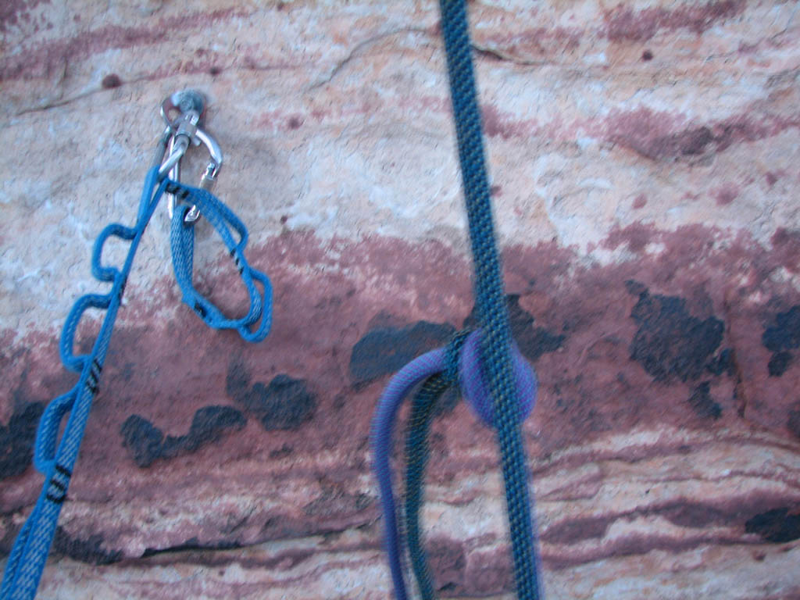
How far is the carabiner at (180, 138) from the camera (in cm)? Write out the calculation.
Edges: (187, 89), (195, 223)
Actual size ~ 16.9 cm
Size in pixels = sqrt((195 - 187)**2 + (223 - 89)**2) = 134 px
Focal length ~ 620 px
Depth = focal length * actual size / size in pixels = 620 * 16.9 / 134 = 78.2 cm
